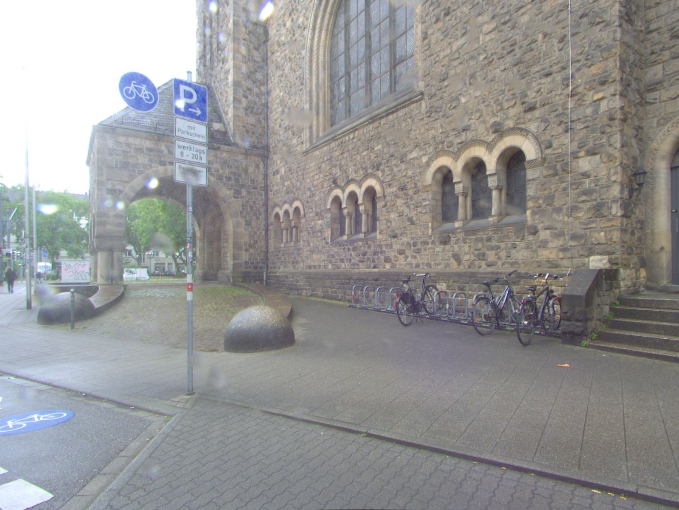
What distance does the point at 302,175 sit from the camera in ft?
57.9

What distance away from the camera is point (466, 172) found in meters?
10.4

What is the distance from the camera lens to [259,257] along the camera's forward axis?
20495mm

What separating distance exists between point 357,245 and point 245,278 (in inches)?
310

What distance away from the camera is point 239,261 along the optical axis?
65.6ft

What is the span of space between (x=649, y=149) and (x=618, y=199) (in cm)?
145

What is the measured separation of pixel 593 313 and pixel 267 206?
16384mm

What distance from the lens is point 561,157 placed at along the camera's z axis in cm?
808

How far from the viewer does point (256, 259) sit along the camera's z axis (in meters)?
20.4

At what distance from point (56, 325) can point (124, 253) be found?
7.40 meters

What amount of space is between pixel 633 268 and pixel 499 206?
9.90 ft

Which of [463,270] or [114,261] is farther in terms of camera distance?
[114,261]

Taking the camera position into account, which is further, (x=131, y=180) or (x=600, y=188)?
(x=131, y=180)

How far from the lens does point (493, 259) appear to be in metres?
9.40

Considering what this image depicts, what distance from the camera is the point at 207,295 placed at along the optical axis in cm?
1615

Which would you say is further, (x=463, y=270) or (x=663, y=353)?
(x=463, y=270)

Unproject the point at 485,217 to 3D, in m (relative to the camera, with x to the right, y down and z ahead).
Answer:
(3.61, -0.88, 10.12)

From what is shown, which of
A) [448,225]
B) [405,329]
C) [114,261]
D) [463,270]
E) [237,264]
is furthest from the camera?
[237,264]

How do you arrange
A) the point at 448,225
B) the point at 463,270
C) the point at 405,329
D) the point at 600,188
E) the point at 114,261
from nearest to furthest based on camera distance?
the point at 600,188 < the point at 405,329 < the point at 463,270 < the point at 448,225 < the point at 114,261

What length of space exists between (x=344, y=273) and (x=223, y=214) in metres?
9.21

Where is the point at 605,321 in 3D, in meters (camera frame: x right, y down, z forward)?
(4.38, 1.04, 6.63)

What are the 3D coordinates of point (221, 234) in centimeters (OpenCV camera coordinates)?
(-664, -110, 2395)

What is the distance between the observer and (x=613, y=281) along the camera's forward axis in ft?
22.7
